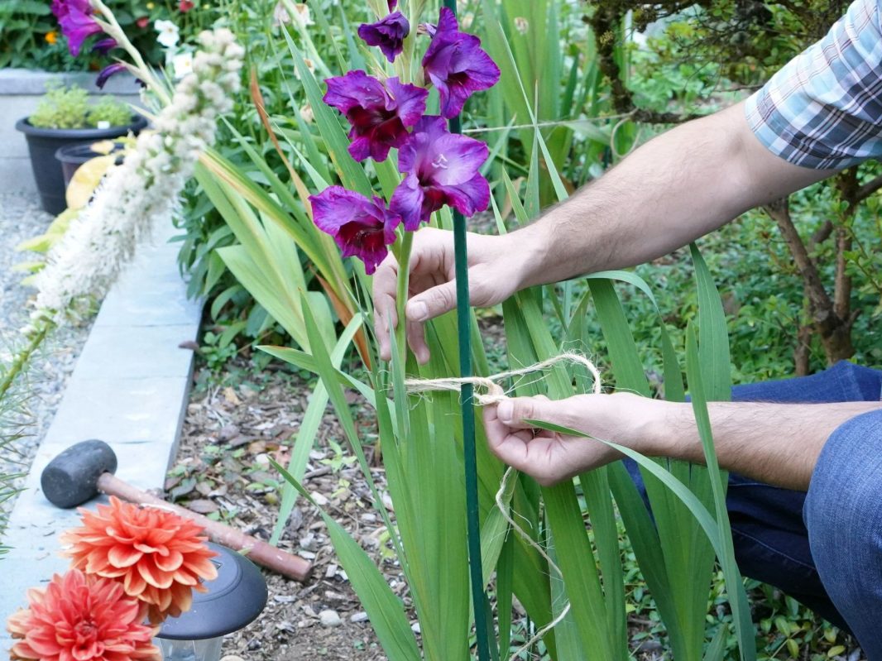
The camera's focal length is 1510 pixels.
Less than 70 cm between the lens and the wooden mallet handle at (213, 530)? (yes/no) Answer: No
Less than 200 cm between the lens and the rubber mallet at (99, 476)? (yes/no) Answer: Yes
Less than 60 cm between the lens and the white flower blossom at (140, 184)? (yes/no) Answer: No
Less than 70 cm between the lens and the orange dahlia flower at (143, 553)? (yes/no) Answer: No
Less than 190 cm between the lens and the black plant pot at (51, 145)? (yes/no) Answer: No
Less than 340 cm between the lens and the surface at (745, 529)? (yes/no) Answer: Yes
